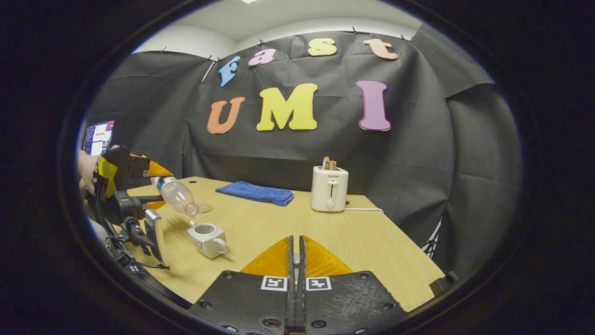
Q: which is nearer, the lidless teapot at 208,238 or the pale wooden worktop at 326,232
A: Should be the lidless teapot.
Q: Could you tell me how far apart the pale wooden worktop at 326,232 and the blue towel at 255,193 really are?
A: Close to 38.5 centimeters.
Q: Depth ordering question: the spot at pixel 248,251 in front of the spot at pixel 424,162 relative to the camera? (Y/N)
A: Y
Q: How far from the camera would you say the spot at pixel 306,147 is?
A: It's roughly 71.9 centimeters from the lens.
